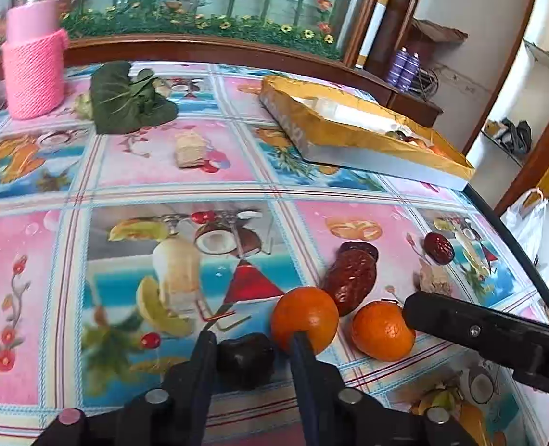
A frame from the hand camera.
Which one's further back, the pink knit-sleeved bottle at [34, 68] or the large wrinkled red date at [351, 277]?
The pink knit-sleeved bottle
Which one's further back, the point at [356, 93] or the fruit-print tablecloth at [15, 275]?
The point at [356, 93]
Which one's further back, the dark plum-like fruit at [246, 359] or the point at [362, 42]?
The point at [362, 42]
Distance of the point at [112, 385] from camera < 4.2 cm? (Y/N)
N
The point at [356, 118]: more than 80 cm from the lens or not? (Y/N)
N
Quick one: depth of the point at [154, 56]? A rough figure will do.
95 cm
